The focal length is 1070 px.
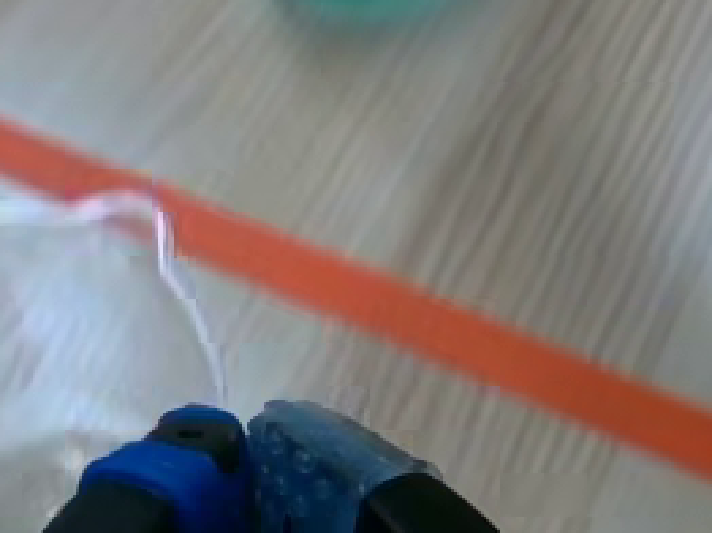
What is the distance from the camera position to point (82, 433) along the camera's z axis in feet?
0.897

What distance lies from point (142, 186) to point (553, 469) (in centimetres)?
14.7

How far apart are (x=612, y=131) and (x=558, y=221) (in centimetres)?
3.8

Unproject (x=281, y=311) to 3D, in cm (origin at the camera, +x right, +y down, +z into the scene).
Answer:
(-2.2, 1.3, 30.9)

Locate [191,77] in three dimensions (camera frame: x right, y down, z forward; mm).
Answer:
(-54, -61, 355)

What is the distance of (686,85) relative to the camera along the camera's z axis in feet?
1.183

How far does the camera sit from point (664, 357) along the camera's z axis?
0.308m

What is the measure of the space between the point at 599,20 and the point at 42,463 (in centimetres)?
22.9

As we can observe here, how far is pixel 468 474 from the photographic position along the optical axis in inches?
11.23

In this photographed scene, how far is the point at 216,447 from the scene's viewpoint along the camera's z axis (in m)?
0.114

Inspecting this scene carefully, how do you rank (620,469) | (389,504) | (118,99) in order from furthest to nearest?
(118,99) → (620,469) → (389,504)

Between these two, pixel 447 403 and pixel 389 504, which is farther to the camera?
pixel 447 403

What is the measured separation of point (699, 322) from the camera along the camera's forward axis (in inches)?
12.38

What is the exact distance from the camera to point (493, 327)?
31.0 centimetres

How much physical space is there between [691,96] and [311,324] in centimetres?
14.1

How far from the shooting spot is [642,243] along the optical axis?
0.328 metres

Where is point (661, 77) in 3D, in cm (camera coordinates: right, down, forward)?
(9.2, -5.7, 36.2)

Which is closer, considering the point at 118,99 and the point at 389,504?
the point at 389,504

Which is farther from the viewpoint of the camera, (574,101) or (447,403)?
(574,101)

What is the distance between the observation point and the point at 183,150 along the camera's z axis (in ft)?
1.111

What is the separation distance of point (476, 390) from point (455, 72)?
0.113 meters

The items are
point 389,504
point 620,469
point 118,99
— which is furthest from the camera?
point 118,99

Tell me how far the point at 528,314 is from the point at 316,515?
212mm
